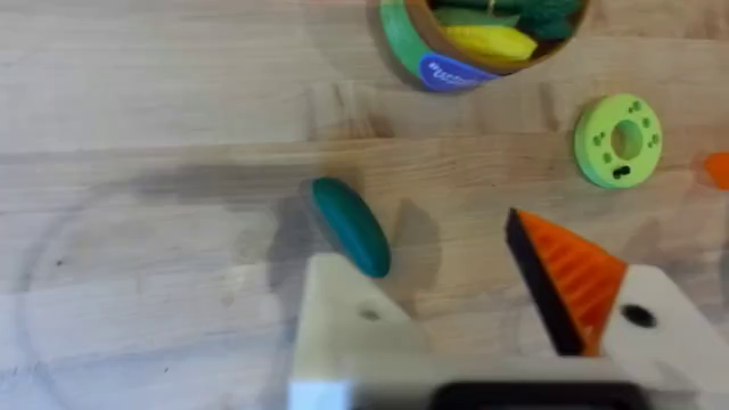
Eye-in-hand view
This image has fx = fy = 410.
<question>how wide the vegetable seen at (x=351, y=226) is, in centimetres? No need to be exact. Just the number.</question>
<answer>3</answer>
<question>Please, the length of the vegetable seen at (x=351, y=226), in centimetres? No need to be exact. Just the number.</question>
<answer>9</answer>
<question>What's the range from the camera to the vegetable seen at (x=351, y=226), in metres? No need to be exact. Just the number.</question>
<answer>0.31</answer>
